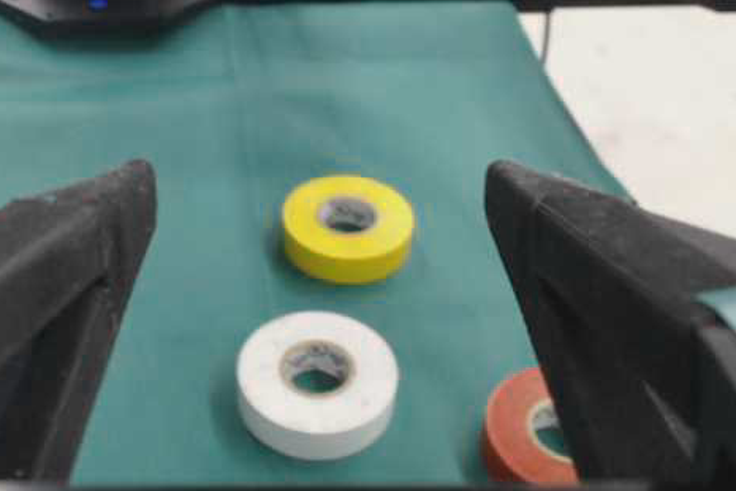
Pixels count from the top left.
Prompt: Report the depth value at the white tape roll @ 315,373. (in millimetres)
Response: 499 millimetres.

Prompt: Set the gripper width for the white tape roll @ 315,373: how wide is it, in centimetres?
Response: 7.4 centimetres.

